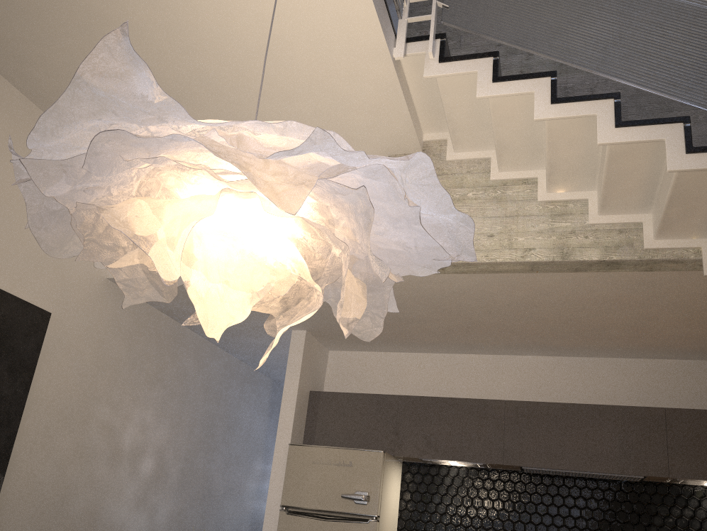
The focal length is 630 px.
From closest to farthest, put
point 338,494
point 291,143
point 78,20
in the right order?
point 291,143 → point 78,20 → point 338,494

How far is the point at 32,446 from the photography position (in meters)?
4.16

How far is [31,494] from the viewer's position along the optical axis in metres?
4.14

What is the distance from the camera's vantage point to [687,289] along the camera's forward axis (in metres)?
3.93

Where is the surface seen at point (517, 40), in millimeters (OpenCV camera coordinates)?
(858, -1173, 3368)

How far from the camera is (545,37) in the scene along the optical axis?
10.9 ft

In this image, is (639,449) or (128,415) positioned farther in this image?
(128,415)

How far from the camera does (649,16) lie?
126 inches

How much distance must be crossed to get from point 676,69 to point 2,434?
170 inches

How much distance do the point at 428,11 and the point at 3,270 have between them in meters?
3.50

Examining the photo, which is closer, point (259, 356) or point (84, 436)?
point (84, 436)

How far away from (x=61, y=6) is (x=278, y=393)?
17.8 feet

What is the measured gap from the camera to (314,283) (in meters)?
1.58

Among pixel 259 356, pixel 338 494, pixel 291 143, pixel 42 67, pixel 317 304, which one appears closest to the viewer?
pixel 291 143

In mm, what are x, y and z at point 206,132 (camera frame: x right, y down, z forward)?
(-358, -322, 1546)

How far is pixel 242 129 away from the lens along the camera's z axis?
1.49 meters

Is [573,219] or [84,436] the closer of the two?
[573,219]

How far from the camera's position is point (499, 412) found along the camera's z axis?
5.14 meters

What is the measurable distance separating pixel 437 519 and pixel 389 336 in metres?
1.62

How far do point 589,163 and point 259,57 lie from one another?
1963 mm

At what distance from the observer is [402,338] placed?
5.56 metres

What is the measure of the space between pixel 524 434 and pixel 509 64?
282cm

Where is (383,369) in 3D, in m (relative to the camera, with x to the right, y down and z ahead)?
(0.29, 0.99, 5.94)
